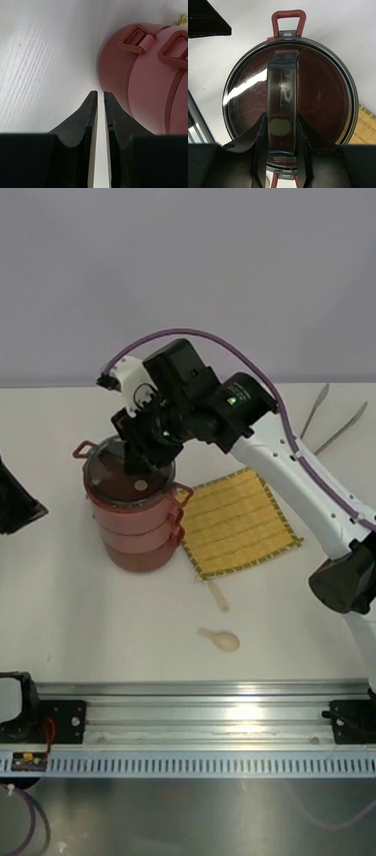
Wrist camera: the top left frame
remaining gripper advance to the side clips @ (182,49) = 59 mm
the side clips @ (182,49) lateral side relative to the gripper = right
